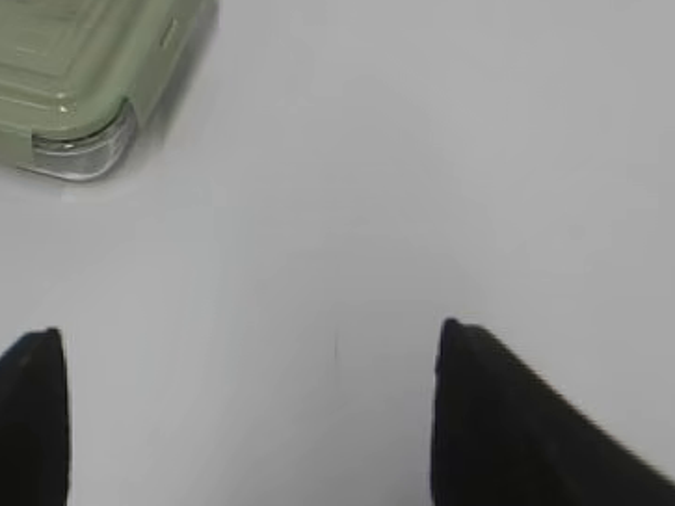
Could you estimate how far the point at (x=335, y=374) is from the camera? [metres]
0.371 m
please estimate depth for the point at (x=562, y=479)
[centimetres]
8.5 cm
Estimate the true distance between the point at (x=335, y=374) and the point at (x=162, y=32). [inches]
6.5 in
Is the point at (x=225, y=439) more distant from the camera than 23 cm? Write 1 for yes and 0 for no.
1
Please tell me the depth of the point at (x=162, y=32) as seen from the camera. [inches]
15.5 in
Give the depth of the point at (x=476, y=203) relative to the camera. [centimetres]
42.0 cm
